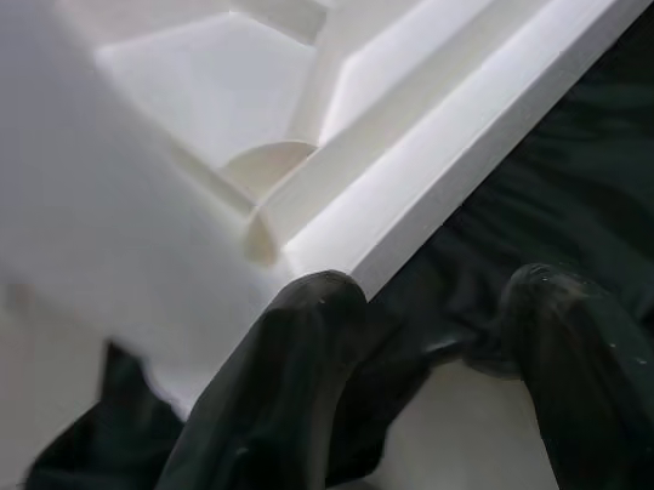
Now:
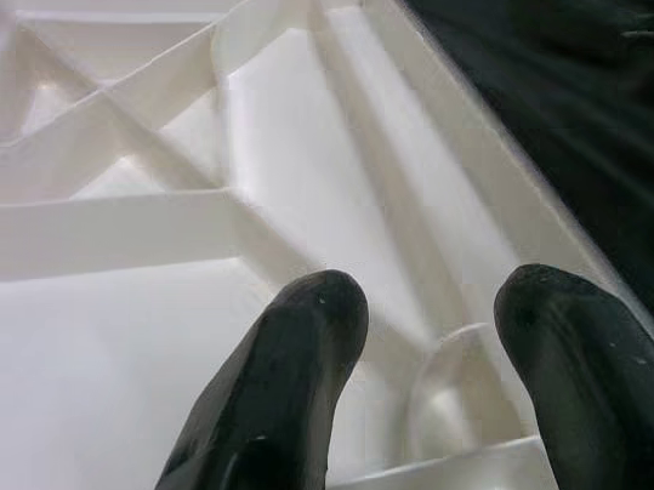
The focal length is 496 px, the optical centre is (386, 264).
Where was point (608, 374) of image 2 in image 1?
on the gripper
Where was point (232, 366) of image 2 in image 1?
on the gripper
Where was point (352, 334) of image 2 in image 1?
on the gripper
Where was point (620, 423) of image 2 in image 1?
on the gripper
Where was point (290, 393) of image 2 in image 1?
on the gripper
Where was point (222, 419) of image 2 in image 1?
on the gripper
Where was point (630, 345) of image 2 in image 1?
on the gripper
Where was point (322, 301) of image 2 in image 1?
on the gripper
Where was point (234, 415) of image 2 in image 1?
on the gripper
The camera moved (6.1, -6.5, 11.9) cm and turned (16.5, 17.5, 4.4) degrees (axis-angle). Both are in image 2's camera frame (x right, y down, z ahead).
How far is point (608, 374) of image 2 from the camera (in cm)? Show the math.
Match in image 1: it moves with the camera, so can't triangulate
Depth: about 6.2 cm
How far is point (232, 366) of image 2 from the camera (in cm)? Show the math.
Match in image 1: it moves with the camera, so can't triangulate
Depth: about 6.6 cm
